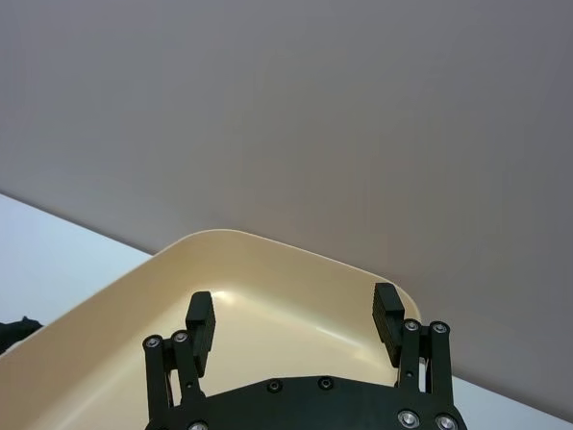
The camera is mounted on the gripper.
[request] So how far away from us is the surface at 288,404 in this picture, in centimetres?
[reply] Around 10.8 cm
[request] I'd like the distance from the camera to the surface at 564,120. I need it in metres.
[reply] Around 0.252 m
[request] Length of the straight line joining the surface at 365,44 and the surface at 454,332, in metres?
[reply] Around 0.267 m
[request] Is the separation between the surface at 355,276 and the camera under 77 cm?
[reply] Yep
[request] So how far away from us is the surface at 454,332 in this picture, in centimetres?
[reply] Around 35.1 cm
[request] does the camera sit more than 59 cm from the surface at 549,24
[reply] Nope
